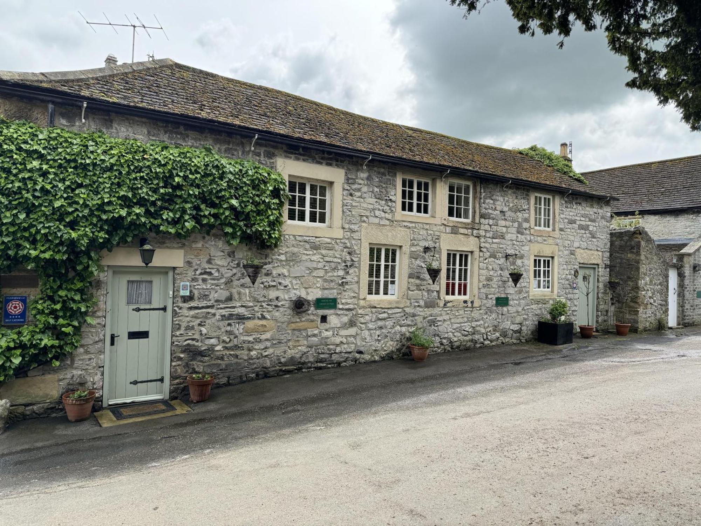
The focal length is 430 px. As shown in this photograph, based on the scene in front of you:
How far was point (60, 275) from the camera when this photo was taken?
6621mm

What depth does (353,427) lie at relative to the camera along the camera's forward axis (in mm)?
6160

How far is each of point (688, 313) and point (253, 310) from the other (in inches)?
690

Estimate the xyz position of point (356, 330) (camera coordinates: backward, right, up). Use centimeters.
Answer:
(-973, 15, -152)

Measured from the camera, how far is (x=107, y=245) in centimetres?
686

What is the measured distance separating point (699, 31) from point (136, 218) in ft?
24.1

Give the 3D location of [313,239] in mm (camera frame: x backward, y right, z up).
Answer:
(-9133, -776, 489)

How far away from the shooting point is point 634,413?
646 cm

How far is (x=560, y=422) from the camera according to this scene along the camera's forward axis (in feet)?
20.2

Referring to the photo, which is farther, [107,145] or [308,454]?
[107,145]

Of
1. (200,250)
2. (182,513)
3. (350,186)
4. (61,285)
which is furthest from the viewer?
(350,186)

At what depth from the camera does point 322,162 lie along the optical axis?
30.4ft

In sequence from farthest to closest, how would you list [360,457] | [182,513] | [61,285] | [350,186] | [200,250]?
[350,186]
[200,250]
[61,285]
[360,457]
[182,513]

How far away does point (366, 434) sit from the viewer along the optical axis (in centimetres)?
586

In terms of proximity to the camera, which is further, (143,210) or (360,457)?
(143,210)

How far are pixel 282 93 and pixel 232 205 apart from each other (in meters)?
4.72

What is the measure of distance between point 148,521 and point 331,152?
7.26 metres

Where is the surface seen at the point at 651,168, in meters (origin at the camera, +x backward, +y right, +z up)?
(-21.42, 14.84, 4.64)

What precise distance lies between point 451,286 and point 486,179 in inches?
123

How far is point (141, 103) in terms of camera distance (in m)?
7.42

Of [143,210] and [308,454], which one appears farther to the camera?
[143,210]

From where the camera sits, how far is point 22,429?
6.21 metres

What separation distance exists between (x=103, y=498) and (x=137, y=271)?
4.06 metres
